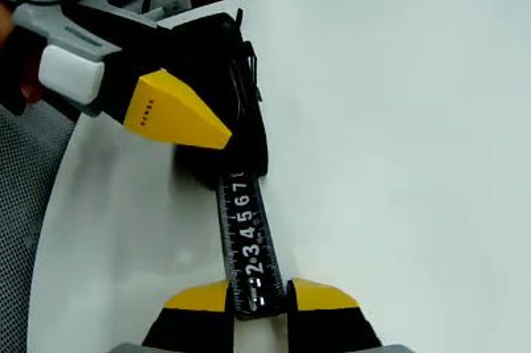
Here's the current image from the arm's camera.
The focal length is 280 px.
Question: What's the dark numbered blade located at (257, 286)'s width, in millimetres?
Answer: 24 millimeters

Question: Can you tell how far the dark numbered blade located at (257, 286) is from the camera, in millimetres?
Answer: 113 millimeters

